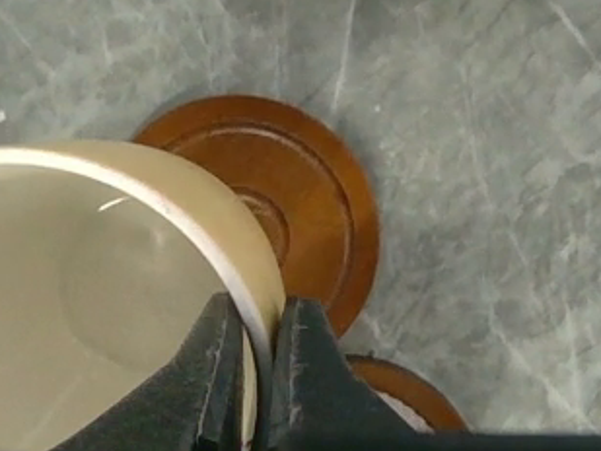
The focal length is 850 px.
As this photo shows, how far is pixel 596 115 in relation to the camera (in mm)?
319

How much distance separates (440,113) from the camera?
1.061 feet

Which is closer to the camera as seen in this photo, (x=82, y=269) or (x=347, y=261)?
(x=82, y=269)

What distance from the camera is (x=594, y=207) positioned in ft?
1.057

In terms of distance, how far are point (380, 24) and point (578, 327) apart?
0.459 ft

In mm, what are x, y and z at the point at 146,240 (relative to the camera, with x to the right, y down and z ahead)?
(-36, 3, 197)

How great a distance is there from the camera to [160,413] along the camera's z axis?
91 mm

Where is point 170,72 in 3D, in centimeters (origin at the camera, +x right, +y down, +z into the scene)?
(-5.1, -6.0, 33.0)

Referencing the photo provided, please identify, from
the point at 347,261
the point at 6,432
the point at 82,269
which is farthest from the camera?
the point at 347,261

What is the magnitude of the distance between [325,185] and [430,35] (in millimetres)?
70

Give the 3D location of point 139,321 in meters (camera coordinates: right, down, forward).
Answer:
(-0.038, 0.022, 0.199)

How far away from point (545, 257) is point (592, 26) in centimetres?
8.9

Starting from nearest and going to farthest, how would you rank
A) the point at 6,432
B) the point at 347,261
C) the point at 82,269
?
the point at 6,432, the point at 82,269, the point at 347,261

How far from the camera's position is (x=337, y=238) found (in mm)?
322

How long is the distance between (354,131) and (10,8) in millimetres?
145

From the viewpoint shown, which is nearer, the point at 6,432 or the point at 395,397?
the point at 6,432

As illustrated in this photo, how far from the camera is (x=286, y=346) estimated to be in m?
0.116

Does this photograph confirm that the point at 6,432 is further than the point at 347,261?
No

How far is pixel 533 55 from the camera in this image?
318 mm

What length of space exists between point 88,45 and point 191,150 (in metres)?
0.060

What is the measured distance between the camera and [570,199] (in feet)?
1.058

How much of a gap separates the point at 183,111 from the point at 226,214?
0.179 metres

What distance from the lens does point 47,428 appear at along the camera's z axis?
7.13 inches
